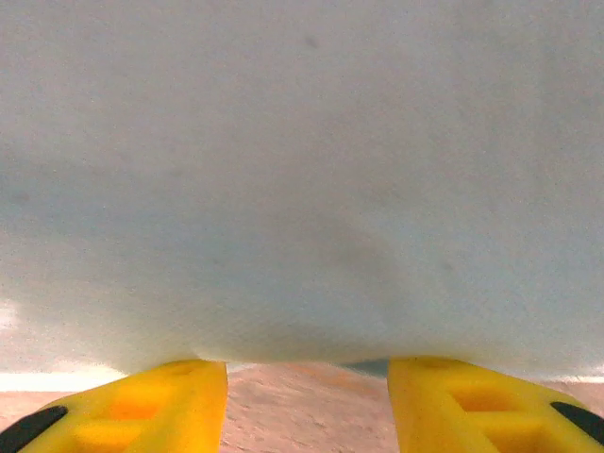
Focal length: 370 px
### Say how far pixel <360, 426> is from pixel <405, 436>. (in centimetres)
6.8 centimetres

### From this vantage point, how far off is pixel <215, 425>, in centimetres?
8.5 centimetres

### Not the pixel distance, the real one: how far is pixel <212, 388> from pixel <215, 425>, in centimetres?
1.1 centimetres

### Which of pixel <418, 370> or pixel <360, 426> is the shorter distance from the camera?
pixel <418, 370>

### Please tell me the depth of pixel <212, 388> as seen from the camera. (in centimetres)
8.2 centimetres

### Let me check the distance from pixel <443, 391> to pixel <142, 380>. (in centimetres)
5.9 centimetres

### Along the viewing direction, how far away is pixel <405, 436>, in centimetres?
8.1 centimetres

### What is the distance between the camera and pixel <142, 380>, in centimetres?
7.4 centimetres

